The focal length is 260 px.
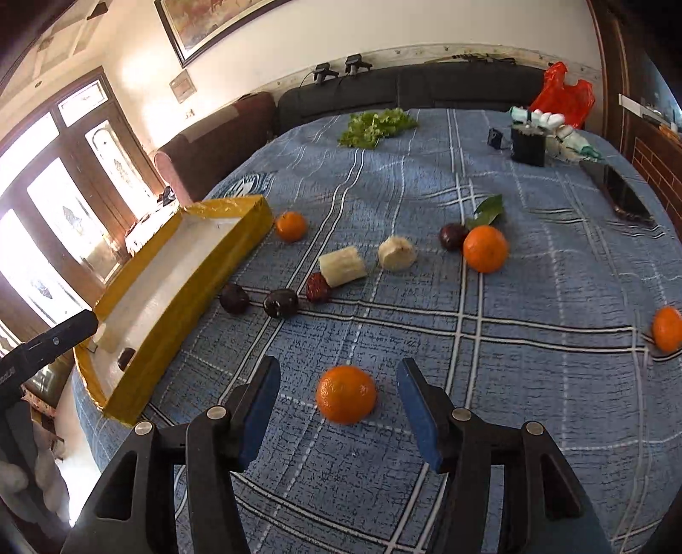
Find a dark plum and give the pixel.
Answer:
[126, 357]

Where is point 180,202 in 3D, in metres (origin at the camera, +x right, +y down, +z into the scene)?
(-0.917, -0.540, 1.269)

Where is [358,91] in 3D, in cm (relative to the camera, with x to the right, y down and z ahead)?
(12.0, -112.7, 113.1)

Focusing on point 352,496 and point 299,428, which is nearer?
point 352,496

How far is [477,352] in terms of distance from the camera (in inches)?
5.97

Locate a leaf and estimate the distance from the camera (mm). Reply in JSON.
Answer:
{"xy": [488, 209], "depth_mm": 207}

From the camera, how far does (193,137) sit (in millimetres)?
1074

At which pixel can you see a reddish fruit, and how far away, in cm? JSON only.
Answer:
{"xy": [317, 286], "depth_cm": 21.0}

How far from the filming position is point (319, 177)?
368mm

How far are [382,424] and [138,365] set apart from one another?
217mm

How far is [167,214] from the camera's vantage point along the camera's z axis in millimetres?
1782

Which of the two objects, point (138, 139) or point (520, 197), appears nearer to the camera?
point (520, 197)

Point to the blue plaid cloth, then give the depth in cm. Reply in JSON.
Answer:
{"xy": [533, 264], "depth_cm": 17.4}

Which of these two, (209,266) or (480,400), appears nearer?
(480,400)

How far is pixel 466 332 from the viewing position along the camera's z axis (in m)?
0.163

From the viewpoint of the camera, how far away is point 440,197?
25.7 centimetres

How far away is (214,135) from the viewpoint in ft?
3.866

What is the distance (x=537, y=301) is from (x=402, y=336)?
11.1 cm

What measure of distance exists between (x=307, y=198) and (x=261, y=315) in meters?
0.189

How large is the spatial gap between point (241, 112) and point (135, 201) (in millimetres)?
2096

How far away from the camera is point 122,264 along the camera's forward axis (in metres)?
2.314
